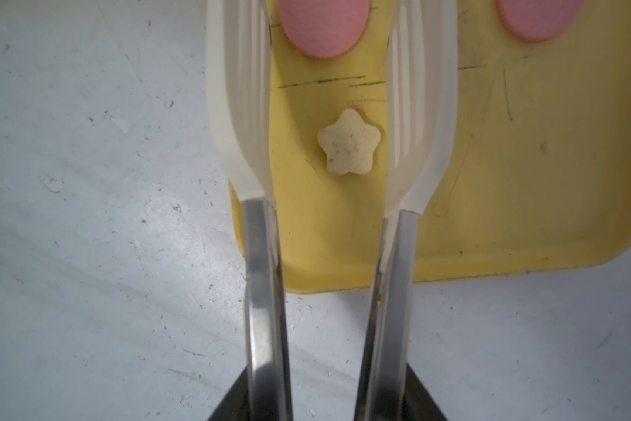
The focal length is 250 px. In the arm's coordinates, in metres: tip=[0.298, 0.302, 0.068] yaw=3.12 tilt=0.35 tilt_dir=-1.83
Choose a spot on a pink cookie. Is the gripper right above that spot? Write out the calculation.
Pink cookie: at (323, 25)
Spot straight below the gripper: (321, 303)
Error right in the picture ≈ -0.001 m
Error up in the picture ≈ 0.133 m
Picture right, in the arm's axes = (cos(yaw), sin(yaw)) = (cos(3.12), sin(3.12)) = (-1.000, 0.022)
Picture up, in the arm's axes = (-sin(yaw), cos(yaw)) = (-0.022, -1.000)
Move = error right · picture right + error up · picture up = -0.001 · (-1.000, 0.022) + 0.133 · (-0.022, -1.000) = (-0.002, -0.133) m
Goal = tip + move = (0.298, 0.302) + (-0.002, -0.133) = (0.296, 0.169) m
Length of the move = √((-0.002)² + (-0.133)²) = 0.133 m
Lined up (within 0.02 m)? 0.133 ≥ 0.02, so no
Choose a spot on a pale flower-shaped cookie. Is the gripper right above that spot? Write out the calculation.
Pale flower-shaped cookie: at (348, 139)
Spot straight below the gripper: (321, 303)
Error right in the picture ≈ 0.012 m
Error up in the picture ≈ 0.085 m
Picture right, in the arm's axes = (cos(yaw), sin(yaw)) = (cos(3.12), sin(3.12)) = (-1.000, 0.022)
Picture up, in the arm's axes = (-sin(yaw), cos(yaw)) = (-0.022, -1.000)
Move = error right · picture right + error up · picture up = 0.012 · (-1.000, 0.022) + 0.085 · (-0.022, -1.000) = (-0.014, -0.085) m
Goal = tip + move = (0.298, 0.302) + (-0.014, -0.085) = (0.284, 0.217) m
Length of the move = √((-0.014)² + (-0.085)²) = 0.086 m
Lined up (within 0.02 m)? 0.086 ≥ 0.02, so no
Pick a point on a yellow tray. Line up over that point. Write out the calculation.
Yellow tray: at (542, 200)
Spot straight below the gripper: (321, 303)
Error right in the picture ≈ 0.122 m
Error up in the picture ≈ 0.058 m
Picture right, in the arm's axes = (cos(yaw), sin(yaw)) = (cos(3.12), sin(3.12)) = (-1.000, 0.022)
Picture up, in the arm's axes = (-sin(yaw), cos(yaw)) = (-0.022, -1.000)
Move = error right · picture right + error up · picture up = 0.122 · (-1.000, 0.022) + 0.058 · (-0.022, -1.000) = (-0.123, -0.055) m
Goal = tip + move = (0.298, 0.302) + (-0.123, -0.055) = (0.175, 0.247) m
Length of the move = √((-0.123)² + (-0.055)²) = 0.135 m
Lined up already (within 0.02 m)? 0.135 ≥ 0.02, so no
